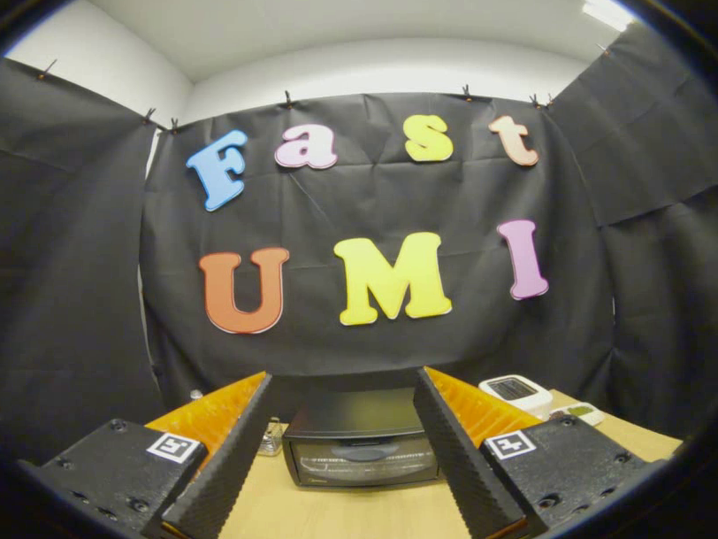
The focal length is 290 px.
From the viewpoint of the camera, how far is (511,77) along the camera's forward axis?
1.161 metres

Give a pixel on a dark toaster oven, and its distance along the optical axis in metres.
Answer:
[361, 444], 0.384 metres

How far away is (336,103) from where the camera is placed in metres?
1.000

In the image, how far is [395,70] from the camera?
132.4cm

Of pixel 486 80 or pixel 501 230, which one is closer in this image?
pixel 501 230

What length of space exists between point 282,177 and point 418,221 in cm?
50.4

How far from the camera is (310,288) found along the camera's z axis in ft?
2.795

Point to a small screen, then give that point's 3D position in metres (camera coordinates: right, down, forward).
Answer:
[515,391], at (0.365, 0.323, 0.522)

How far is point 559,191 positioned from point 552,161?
168 millimetres

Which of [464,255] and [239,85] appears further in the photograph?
[239,85]

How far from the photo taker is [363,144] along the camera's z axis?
0.971 metres

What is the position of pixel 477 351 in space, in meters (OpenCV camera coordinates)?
(0.375, 0.296, 0.803)

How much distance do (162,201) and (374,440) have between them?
109.7 cm

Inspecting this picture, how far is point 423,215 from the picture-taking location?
92.4cm

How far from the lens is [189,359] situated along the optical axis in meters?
0.778

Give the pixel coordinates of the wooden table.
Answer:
(337, 519)

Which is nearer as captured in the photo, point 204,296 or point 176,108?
point 204,296

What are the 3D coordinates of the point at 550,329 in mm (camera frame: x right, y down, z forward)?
(678, 247, 814)

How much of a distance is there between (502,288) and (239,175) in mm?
1021

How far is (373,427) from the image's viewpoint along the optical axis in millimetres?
428
